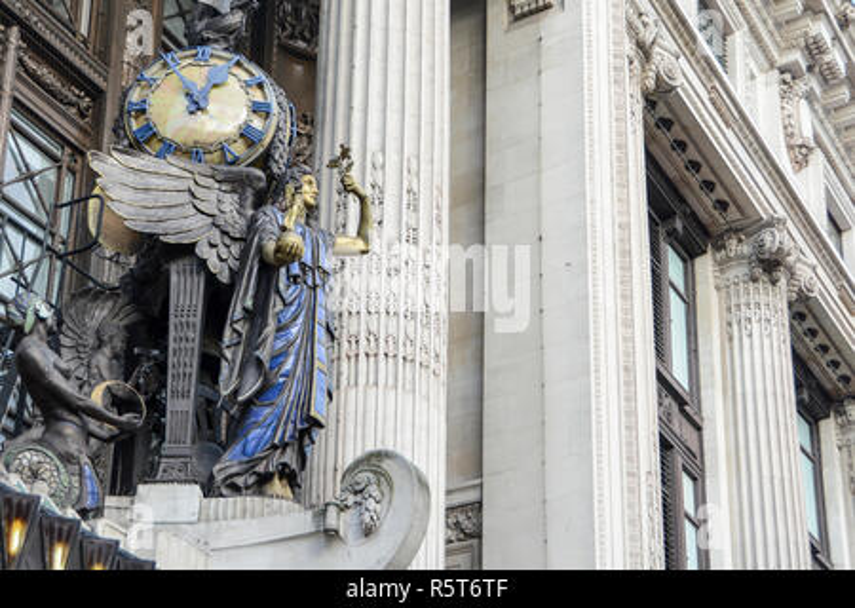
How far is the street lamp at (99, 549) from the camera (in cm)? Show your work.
Opposite edges: (80, 550), (119, 550)
True span ≈ 26.8 cm
Span in pixels = 119 - 80 = 39 px
Focal length ≈ 1990 px
Depth = focal length × true span / span in pixels = 1990 × 26.8 / 39 = 1367.5 cm
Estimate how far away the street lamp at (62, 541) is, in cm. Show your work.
Opposite edges: (60, 515), (60, 570)
True span ≈ 37.0 cm
Span in pixels = 570 - 515 = 55 px
Depth = focal length × true span / span in pixels = 1990 × 37.0 / 55 = 1338.7 cm
